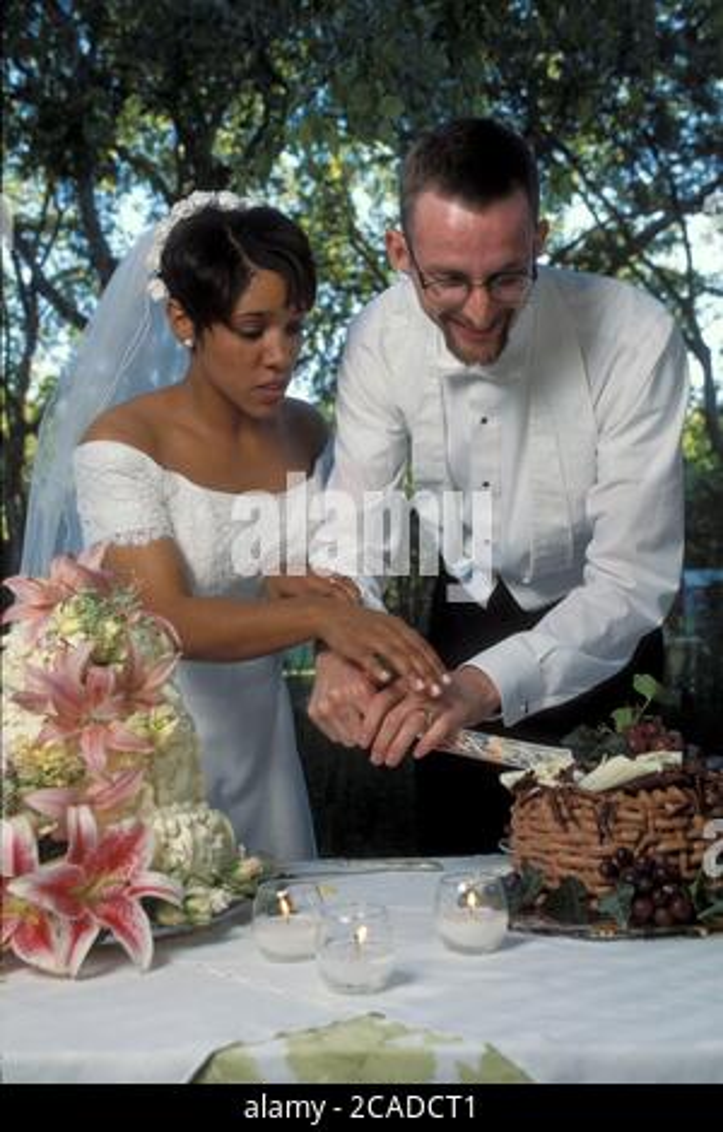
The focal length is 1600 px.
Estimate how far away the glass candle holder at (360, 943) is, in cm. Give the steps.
Opposite edges: (356, 904), (356, 993)
Physical size ≈ 8.2 cm
Apparent size = 993 − 904 = 89 px
Distance from the camera = focal length × physical size ÷ apparent size = 1600 × 8.2 ÷ 89 = 147.4 cm
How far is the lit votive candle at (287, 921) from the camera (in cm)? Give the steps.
Opposite edges: (286, 881), (286, 961)
Physical size ≈ 8.1 cm
Apparent size = 961 − 881 = 80 px
Distance from the camera = focal length × physical size ÷ apparent size = 1600 × 8.1 ÷ 80 = 162.0 cm
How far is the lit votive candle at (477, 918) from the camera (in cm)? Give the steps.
Opposite edges: (472, 872), (472, 954)
Physical size ≈ 8.2 cm
Apparent size = 954 − 872 = 82 px
Distance from the camera = focal length × physical size ÷ apparent size = 1600 × 8.2 ÷ 82 = 160.0 cm
